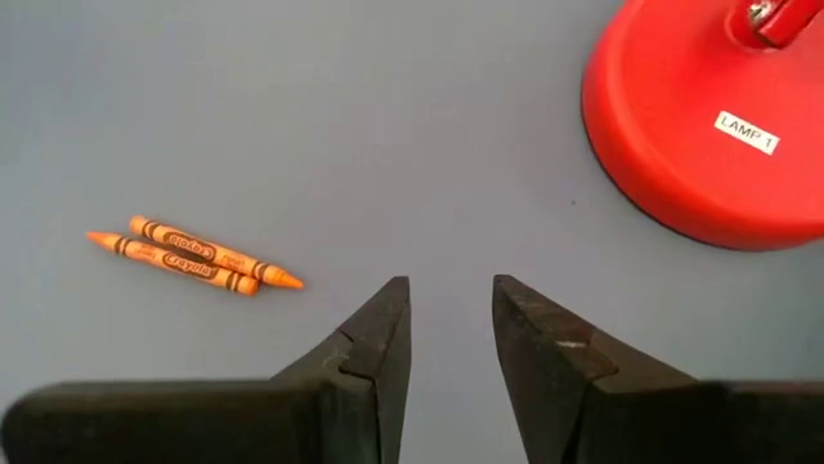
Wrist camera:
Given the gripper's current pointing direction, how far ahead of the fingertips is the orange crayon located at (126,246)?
8.9 centimeters or so.

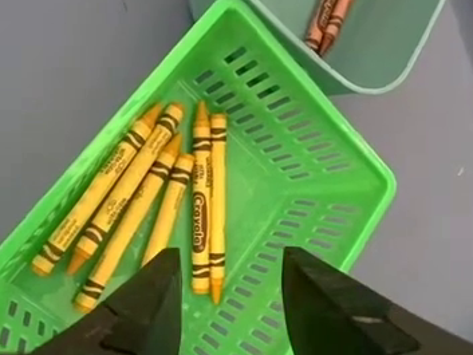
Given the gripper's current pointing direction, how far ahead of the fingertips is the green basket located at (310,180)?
11.4 centimeters or so.

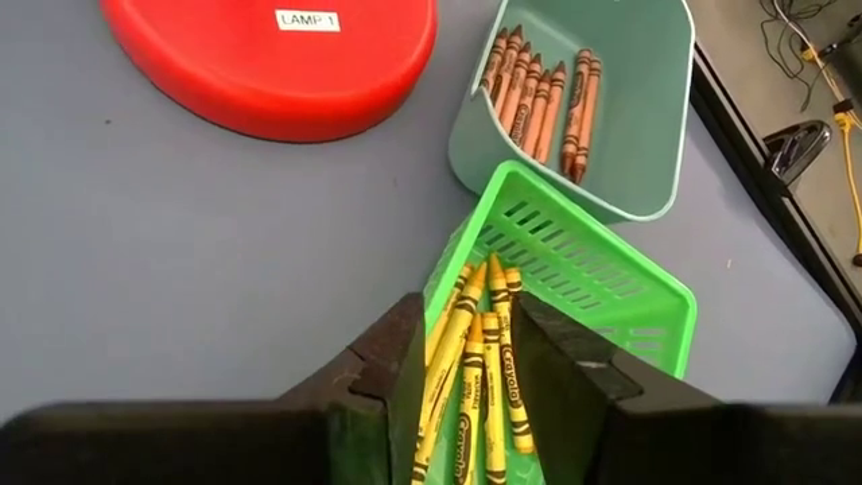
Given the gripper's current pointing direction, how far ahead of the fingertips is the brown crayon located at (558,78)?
18.2 centimeters or so.

